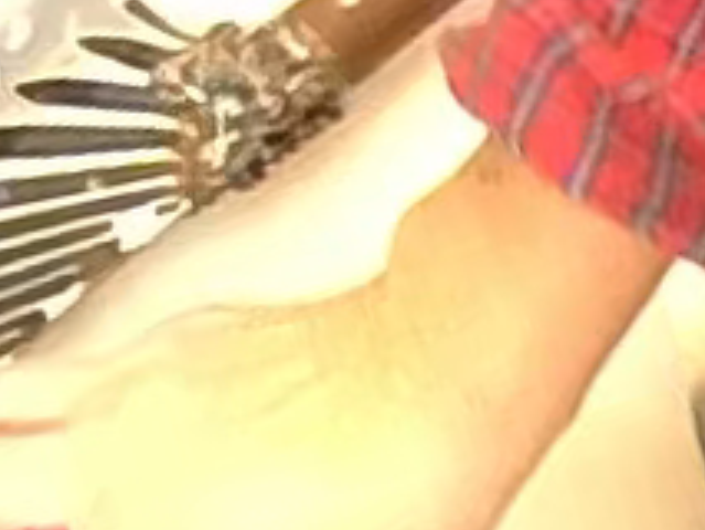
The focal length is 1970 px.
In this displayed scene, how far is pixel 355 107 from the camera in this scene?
53.5 centimetres

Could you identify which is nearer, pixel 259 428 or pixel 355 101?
pixel 259 428

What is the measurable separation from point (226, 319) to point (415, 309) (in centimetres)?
5.4

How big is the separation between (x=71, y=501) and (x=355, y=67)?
0.551 feet

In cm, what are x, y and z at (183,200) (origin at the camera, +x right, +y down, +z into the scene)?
(-4.5, -1.7, 52.2)

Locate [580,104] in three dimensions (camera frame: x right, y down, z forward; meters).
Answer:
(0.041, -0.029, 0.360)

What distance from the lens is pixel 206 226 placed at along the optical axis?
0.52 meters

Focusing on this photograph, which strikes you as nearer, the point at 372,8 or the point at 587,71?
the point at 587,71

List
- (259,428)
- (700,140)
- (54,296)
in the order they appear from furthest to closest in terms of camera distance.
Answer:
(54,296), (259,428), (700,140)

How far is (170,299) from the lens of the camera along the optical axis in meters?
0.51

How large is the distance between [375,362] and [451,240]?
29mm

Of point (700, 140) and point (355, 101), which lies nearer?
point (700, 140)

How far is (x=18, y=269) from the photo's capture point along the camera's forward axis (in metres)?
0.52

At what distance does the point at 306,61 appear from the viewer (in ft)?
1.73

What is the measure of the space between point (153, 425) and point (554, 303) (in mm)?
90

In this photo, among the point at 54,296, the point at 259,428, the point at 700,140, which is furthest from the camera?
the point at 54,296

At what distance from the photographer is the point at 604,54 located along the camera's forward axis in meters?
0.36

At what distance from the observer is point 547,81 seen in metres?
0.36

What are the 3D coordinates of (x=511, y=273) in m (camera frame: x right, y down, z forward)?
(0.031, 0.002, 0.384)

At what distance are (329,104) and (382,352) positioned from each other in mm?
143

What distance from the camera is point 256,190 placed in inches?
20.67

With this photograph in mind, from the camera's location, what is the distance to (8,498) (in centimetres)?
42.6

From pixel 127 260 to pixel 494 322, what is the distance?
15.9cm
